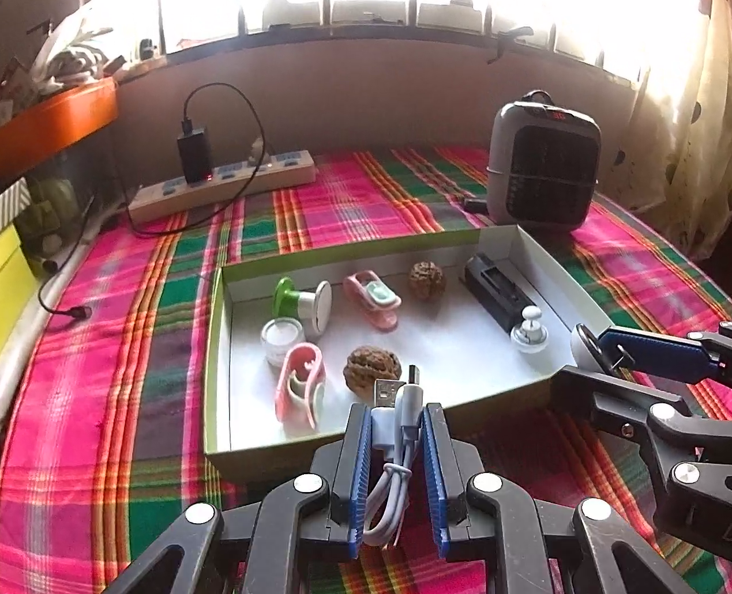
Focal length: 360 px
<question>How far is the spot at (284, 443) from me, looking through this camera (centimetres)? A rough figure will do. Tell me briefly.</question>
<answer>The spot at (284, 443) sits 14 centimetres from the camera.</answer>
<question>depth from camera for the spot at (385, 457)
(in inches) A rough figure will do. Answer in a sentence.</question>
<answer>The estimated depth of the spot at (385, 457) from the camera is 4 inches.</answer>
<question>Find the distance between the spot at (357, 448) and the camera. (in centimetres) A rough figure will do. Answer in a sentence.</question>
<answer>The distance between the lens and the spot at (357, 448) is 9 centimetres.</answer>
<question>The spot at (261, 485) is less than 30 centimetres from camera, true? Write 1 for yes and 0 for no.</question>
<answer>1</answer>
